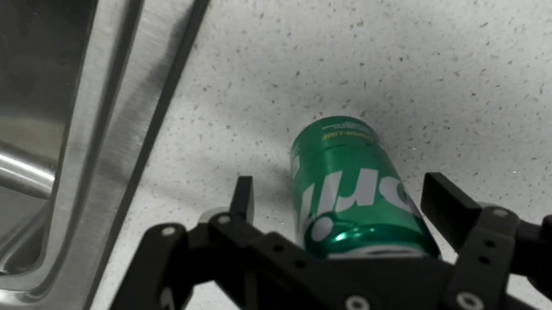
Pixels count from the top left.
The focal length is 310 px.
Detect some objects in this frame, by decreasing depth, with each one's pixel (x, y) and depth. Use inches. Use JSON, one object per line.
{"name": "stainless steel sink", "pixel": [78, 101], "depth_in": 7.5}
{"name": "green soda can", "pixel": [350, 200], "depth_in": 4.9}

